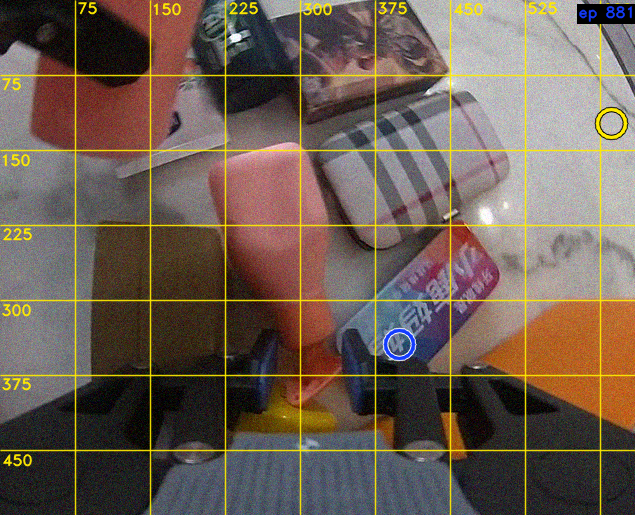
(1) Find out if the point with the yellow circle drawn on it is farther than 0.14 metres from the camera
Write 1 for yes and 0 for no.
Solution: 1
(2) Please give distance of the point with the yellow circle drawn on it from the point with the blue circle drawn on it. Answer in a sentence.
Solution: As the crow flies, the point with the yellow circle drawn on it to the point with the blue circle drawn on it is 0.276 metres.
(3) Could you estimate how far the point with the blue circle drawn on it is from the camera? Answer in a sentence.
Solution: Seen from the camera, the point with the blue circle drawn on it lies at a depth of 0.179 metres.
